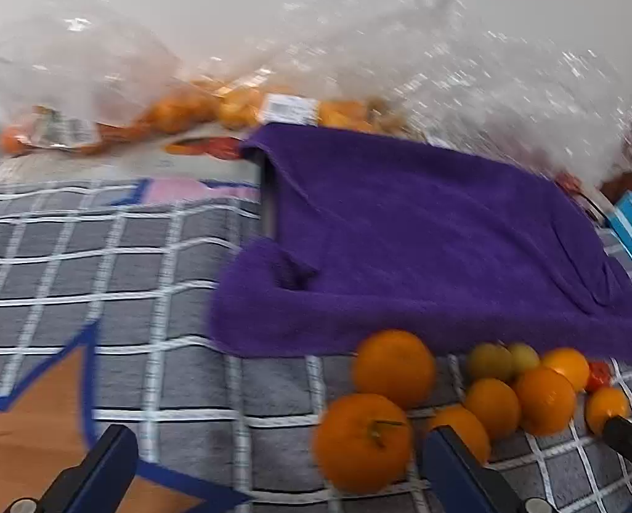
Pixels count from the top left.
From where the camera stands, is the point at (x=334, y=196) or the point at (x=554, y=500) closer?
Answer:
the point at (x=554, y=500)
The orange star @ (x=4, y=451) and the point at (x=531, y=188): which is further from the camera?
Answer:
the point at (x=531, y=188)
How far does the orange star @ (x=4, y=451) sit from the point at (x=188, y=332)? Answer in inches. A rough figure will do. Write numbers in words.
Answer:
five inches
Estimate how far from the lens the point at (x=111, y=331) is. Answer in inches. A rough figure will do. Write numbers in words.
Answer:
seven inches
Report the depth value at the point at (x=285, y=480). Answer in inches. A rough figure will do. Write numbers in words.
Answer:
five inches
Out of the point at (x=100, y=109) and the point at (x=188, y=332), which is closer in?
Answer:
the point at (x=188, y=332)
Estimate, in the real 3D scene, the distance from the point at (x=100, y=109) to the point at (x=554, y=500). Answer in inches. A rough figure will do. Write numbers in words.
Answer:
seventeen inches
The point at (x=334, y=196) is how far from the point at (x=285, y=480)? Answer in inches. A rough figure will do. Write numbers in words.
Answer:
eight inches
